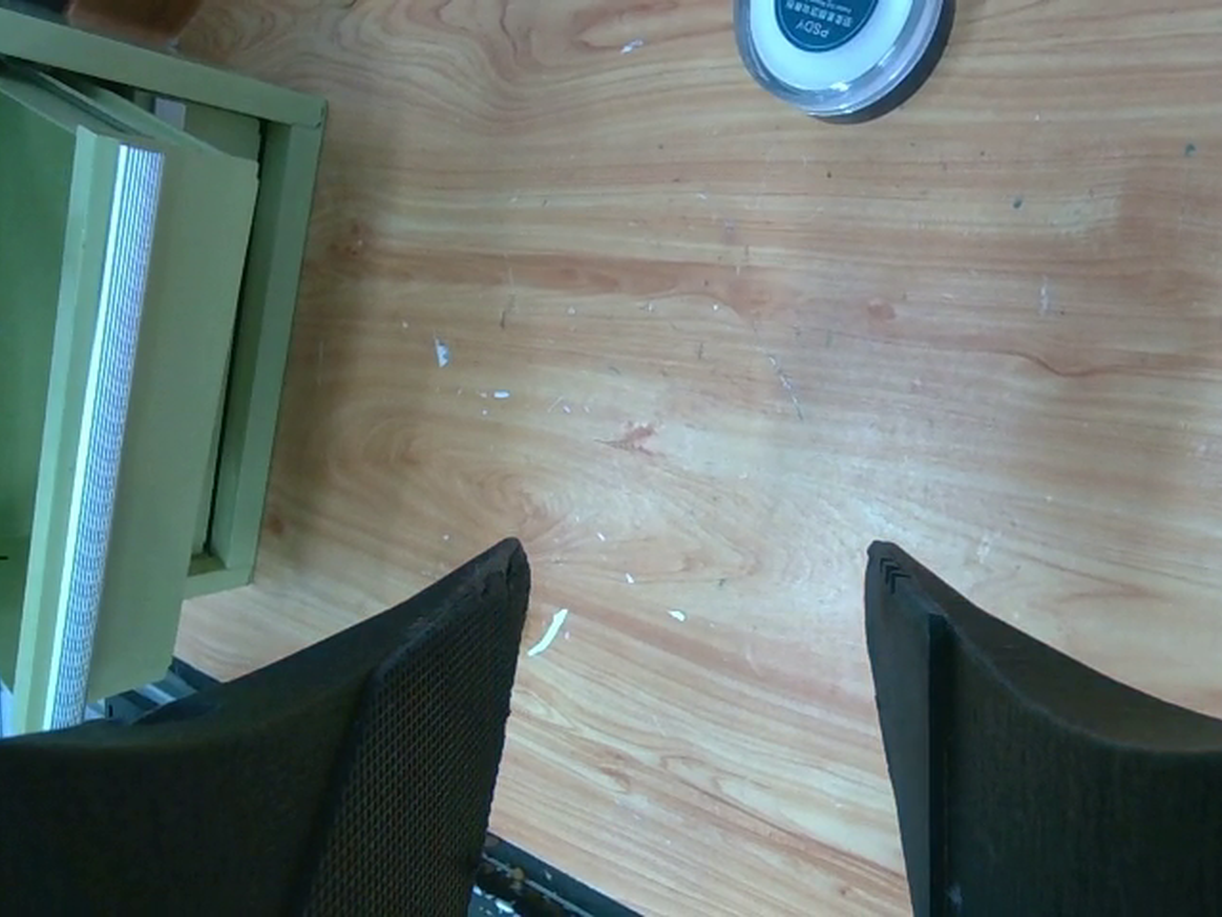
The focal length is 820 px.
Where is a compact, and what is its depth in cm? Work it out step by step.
Position in the image: (842, 56)
Endpoints: (745, 61), (936, 61)
Span in the image = 936 − 745 = 191 px
True span ≈ 5.9 cm
Distance from the camera = focal length × true span / span in the image = 820 × 5.9 / 191 = 25.3 cm
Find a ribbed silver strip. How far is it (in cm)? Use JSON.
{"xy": [134, 205], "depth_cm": 26.5}
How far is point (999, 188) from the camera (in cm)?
24.7
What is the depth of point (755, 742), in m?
0.310
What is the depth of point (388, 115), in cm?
38.2
